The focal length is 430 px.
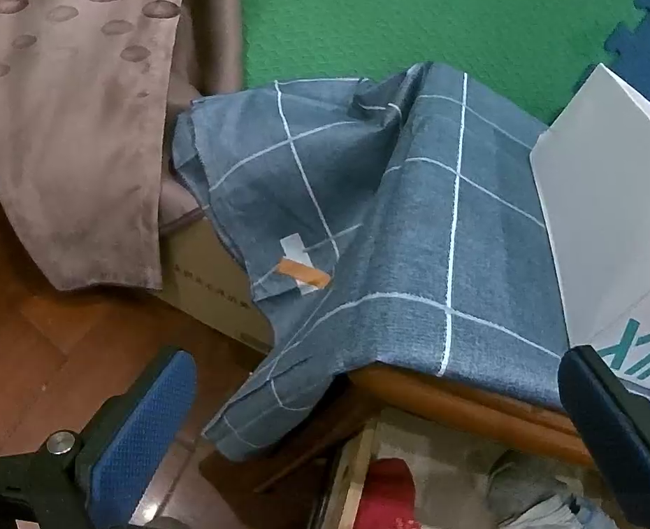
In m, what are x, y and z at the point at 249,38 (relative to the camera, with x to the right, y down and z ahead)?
(-0.119, -0.322, 0.560)

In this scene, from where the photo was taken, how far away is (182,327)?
0.668 meters

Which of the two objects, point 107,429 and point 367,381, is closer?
point 107,429

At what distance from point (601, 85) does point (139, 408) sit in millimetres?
357

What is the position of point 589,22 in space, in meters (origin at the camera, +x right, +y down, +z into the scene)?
(0.321, -0.296, 0.397)

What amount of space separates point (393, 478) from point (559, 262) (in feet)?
0.688

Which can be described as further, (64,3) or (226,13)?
(226,13)

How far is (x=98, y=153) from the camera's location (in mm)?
461

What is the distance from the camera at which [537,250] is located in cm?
26.3

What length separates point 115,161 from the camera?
1.551 ft

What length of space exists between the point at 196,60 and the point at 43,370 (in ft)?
1.655

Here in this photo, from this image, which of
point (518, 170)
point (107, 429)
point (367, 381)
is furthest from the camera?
point (518, 170)

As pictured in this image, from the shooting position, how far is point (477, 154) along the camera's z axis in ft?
1.040

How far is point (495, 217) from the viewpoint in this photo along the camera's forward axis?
0.878 feet

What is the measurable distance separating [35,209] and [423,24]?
0.561 m

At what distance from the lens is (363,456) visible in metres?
0.301

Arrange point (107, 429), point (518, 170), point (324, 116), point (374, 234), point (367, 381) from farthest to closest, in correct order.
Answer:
point (324, 116) > point (518, 170) > point (374, 234) > point (367, 381) > point (107, 429)

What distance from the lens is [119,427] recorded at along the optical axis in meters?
0.079

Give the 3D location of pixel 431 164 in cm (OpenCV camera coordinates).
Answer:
(7.2, -6.8, 28.1)

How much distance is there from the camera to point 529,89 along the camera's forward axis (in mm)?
485

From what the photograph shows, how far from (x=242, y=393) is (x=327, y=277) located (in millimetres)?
229

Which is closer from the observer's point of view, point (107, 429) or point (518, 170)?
point (107, 429)

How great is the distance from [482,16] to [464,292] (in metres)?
0.420
